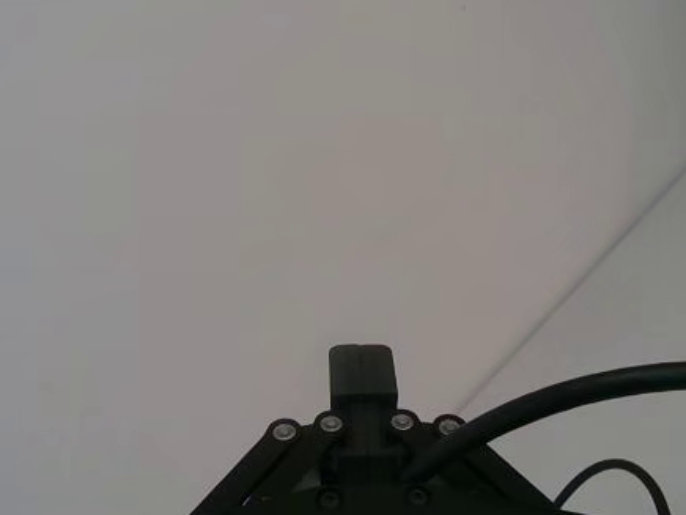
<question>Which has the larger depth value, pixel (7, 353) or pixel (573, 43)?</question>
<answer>My answer is pixel (573, 43).</answer>
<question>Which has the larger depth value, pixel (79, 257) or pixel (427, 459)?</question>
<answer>My answer is pixel (79, 257).</answer>
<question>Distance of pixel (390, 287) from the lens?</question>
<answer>Around 0.531m.</answer>
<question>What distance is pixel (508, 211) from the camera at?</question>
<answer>0.604m.</answer>
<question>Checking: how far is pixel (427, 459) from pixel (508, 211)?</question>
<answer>Around 0.499m, point to point.</answer>
